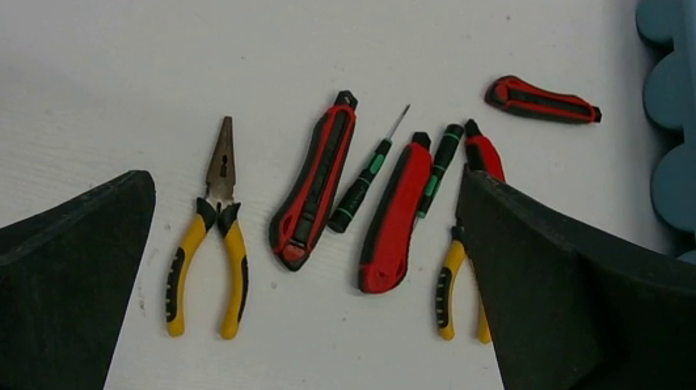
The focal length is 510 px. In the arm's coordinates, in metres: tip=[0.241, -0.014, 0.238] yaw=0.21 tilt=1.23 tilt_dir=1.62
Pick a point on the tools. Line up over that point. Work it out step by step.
Tools: at (316, 183)
Going straight down, the gripper lands at: (185, 244)
Gap right in the image ≈ 0.097 m
Gap up in the image ≈ 0.049 m
Image right, in the arm's axes = (cos(yaw), sin(yaw)) = (cos(0.21), sin(0.21)) = (0.978, 0.208)
Image up, in the arm's axes = (-sin(yaw), cos(yaw)) = (-0.208, 0.978)
Move = gap right × image right + gap up × image up = 0.097 × (0.978, 0.208) + 0.049 × (-0.208, 0.978) = (0.085, 0.068) m
Goal = tip + move = (0.241, -0.014) + (0.085, 0.068) = (0.326, 0.054) m
Length of the move = √(0.085² + 0.068²) = 0.109 m
Lined up before moving (within 0.02 m)? 0.109 ≥ 0.02, so no
